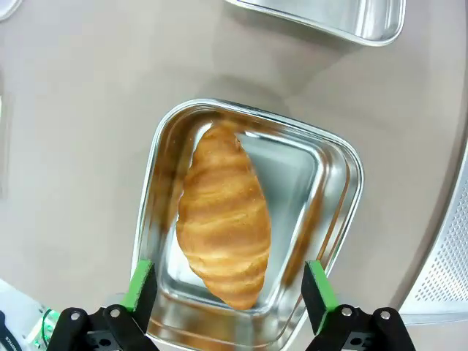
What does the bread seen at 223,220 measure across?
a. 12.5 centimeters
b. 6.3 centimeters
b.
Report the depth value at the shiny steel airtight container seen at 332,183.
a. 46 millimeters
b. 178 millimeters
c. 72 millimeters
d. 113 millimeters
b.
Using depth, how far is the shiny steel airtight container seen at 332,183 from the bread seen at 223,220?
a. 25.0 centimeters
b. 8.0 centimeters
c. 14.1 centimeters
b.
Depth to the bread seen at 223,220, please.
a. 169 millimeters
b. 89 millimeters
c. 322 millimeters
a.
